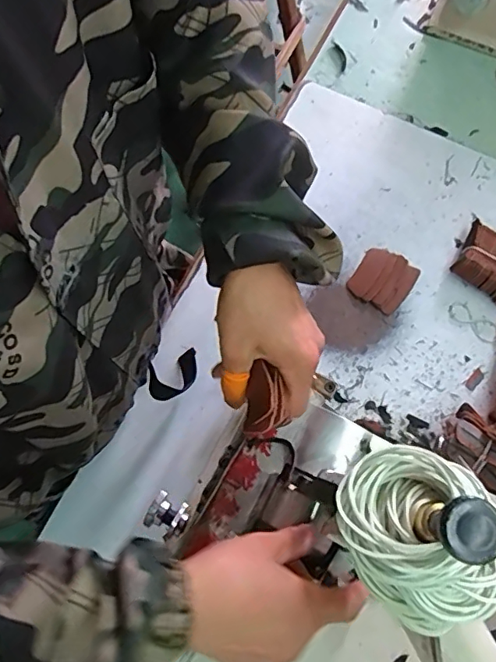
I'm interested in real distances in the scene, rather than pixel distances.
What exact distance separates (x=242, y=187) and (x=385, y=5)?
604 millimetres

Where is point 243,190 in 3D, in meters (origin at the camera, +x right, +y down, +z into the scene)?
(-0.003, -0.092, 0.336)

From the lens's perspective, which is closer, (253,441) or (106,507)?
(253,441)

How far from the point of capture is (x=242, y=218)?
1.103 ft

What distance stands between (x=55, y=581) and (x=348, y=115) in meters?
0.634

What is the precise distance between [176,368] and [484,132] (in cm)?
52.1

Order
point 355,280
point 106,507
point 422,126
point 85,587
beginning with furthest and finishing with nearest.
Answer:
point 422,126 > point 355,280 > point 106,507 > point 85,587

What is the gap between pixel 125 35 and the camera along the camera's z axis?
30.8 cm

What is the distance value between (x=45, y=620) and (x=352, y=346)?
413mm

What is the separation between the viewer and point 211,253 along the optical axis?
36.1cm

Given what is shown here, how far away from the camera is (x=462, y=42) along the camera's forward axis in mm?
737

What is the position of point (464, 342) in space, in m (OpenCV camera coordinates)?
(0.251, 0.013, 0.600)

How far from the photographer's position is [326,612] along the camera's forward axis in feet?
1.054

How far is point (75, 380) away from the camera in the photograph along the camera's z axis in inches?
13.38

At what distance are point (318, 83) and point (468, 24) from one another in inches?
9.27

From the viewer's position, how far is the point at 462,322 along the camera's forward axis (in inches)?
23.93

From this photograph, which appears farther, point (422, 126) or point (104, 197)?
point (422, 126)

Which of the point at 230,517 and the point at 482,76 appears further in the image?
the point at 482,76

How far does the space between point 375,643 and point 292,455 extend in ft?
0.468

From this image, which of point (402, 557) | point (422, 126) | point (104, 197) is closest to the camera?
point (402, 557)

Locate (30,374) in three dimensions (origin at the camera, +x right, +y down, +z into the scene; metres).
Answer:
(-0.127, 0.025, 0.302)

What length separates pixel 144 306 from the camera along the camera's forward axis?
424mm

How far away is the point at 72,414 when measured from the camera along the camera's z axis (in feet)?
1.187
